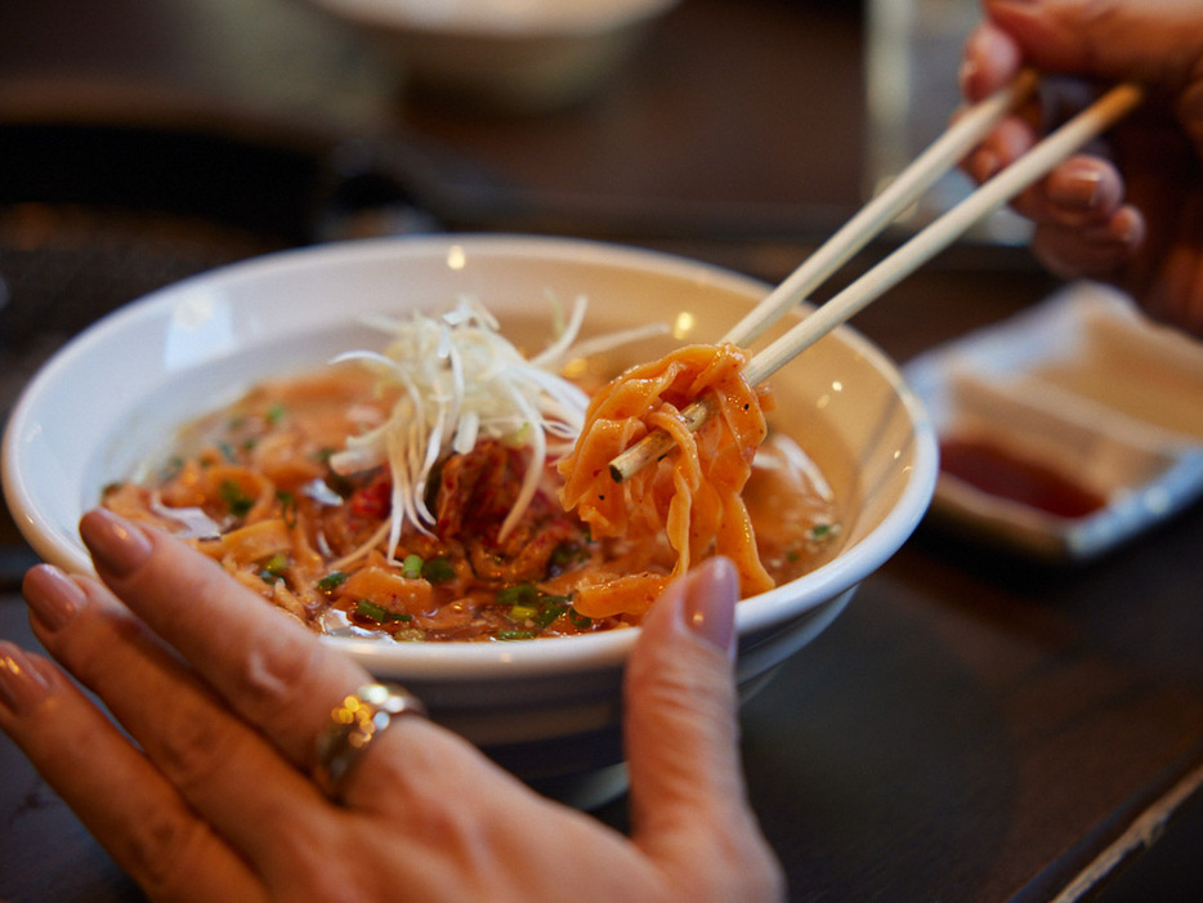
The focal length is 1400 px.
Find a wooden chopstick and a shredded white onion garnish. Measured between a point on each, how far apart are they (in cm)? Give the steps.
Wooden chopstick: pixel (895, 262), depth ≈ 30.4 cm
Shredded white onion garnish: pixel (466, 403), depth ≈ 31.7 cm
Difference in the image plane ≈ 10.0 cm
Depth difference = 31.7 - 30.4 = 1.3 cm
Distance = √(difference in the image plane² + depth difference²) = √(10.0² + 1.3²) = 10.1 cm
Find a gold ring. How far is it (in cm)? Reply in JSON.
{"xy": [358, 731], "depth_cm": 21.8}
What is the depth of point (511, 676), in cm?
22.8
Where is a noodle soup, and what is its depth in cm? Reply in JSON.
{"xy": [464, 540], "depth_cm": 31.3}
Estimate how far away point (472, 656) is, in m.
0.227
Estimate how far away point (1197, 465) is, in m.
0.404
